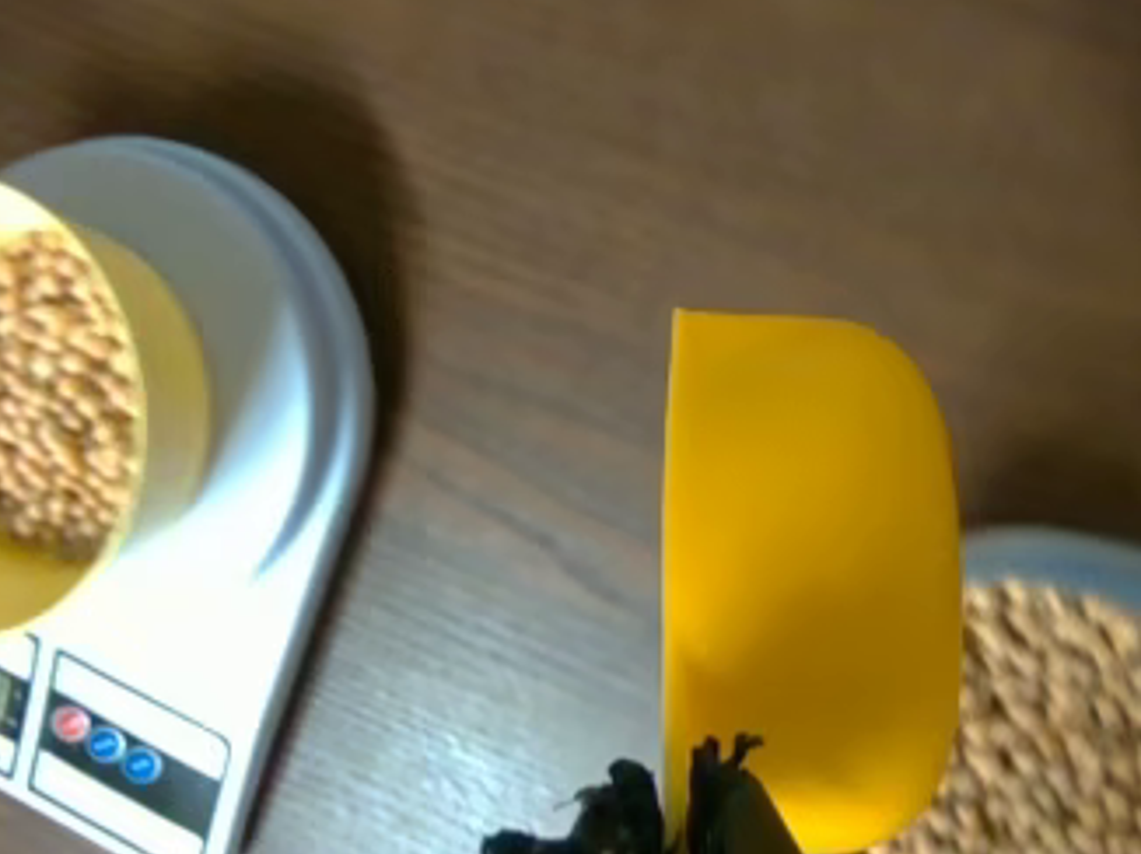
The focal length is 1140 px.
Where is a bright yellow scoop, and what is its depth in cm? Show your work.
Pixel: (810, 467)
Opposite edges: (666, 582), (957, 582)
Size in pixels = 957 - 666 = 291 px
Real size ≈ 3.1 cm
Distance = focal length · real size / size in pixels = 1140 · 3.1 / 291 = 12.1 cm
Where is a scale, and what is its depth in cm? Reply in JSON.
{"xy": [103, 712], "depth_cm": 35.8}
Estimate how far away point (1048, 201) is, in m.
0.300
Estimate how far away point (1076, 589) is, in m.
0.246
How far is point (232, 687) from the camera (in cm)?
34.3
